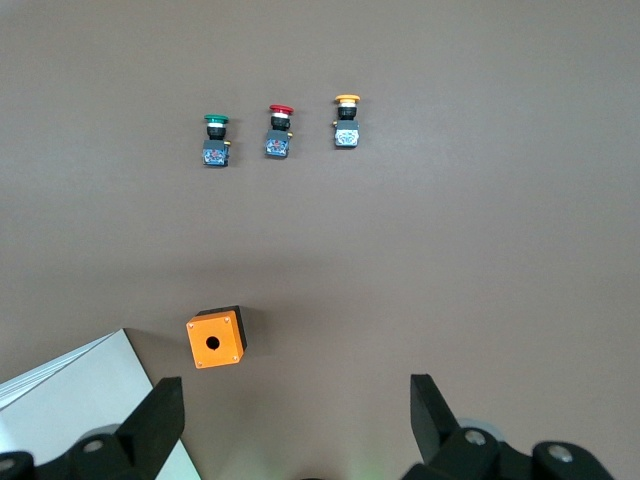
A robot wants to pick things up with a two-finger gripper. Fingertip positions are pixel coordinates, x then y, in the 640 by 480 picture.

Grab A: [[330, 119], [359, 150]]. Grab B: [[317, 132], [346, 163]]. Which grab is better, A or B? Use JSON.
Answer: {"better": "A", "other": "slips"}

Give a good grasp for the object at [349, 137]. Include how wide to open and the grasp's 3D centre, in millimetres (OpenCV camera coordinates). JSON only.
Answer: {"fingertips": [[330, 121], [363, 122]], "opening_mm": 52, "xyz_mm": [40, -191, 620]}

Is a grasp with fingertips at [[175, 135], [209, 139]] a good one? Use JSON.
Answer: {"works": false, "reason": "finger_hits_object"}

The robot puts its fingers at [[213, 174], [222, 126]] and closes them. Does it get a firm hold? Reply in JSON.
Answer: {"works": false, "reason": "finger_hits_object"}

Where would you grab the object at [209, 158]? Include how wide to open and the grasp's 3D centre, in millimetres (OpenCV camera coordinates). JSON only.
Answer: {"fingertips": [[202, 140], [236, 142]], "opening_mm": 56, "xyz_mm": [-167, -163, 627]}

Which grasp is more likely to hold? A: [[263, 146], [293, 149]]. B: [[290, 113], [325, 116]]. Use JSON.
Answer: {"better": "A", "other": "finger_hits_object"}

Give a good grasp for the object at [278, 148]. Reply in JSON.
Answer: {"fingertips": [[263, 130], [298, 134]]}

